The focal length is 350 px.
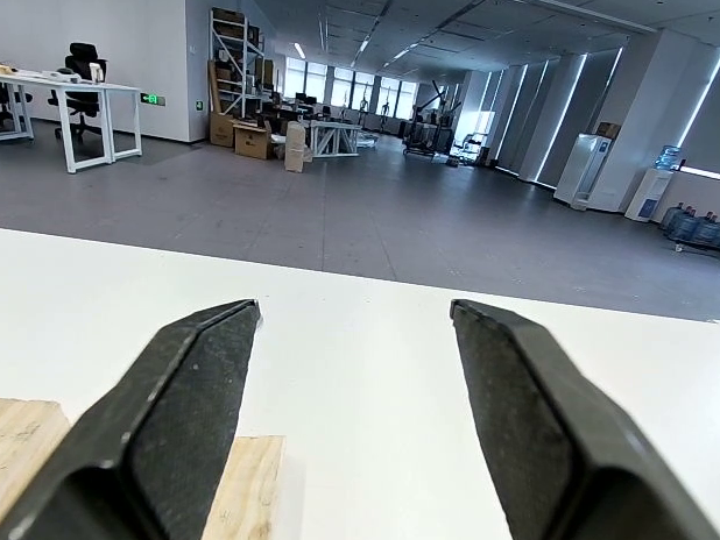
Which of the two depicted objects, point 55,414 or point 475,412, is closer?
point 475,412

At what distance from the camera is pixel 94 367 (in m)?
0.254

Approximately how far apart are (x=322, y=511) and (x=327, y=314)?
0.202m

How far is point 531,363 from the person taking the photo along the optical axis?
2.45 inches

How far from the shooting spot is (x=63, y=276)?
34.9cm

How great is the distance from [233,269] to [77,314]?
6.26 inches

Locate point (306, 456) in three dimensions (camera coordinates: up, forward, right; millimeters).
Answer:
(-118, 217, -33)

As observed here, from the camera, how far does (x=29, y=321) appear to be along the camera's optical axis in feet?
0.929

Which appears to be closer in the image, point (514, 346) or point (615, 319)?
point (514, 346)

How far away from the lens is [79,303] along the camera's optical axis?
317 millimetres

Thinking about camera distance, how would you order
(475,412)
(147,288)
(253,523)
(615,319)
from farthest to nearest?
(615,319) → (147,288) → (253,523) → (475,412)

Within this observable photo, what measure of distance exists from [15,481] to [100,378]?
9.3cm

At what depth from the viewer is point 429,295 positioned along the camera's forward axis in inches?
17.74

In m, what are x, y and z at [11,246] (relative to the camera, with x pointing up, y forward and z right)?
(0.026, 0.381, -0.378)

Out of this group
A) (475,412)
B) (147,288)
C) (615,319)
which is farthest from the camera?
(615,319)

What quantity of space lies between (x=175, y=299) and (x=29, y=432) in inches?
7.17

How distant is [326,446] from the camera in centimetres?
22.6

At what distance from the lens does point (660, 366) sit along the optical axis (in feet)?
1.277

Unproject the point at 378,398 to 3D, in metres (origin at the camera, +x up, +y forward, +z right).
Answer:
(-0.102, 0.274, 0.014)

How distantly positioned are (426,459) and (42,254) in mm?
436

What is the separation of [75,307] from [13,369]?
80mm

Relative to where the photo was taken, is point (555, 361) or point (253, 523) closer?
point (555, 361)

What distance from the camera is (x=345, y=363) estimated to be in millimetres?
305
